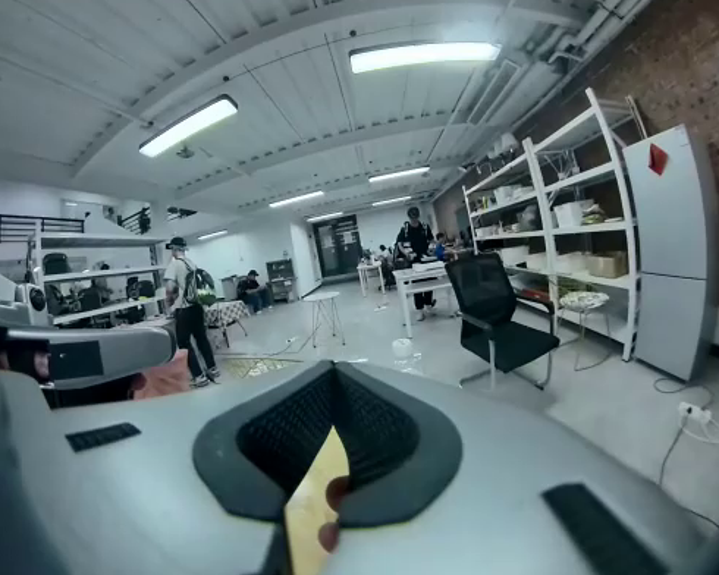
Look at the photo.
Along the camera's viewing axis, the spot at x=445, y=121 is 256 centimetres out.
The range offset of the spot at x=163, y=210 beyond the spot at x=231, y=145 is 52 centimetres.
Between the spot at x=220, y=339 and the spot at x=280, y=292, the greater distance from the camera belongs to the spot at x=280, y=292.
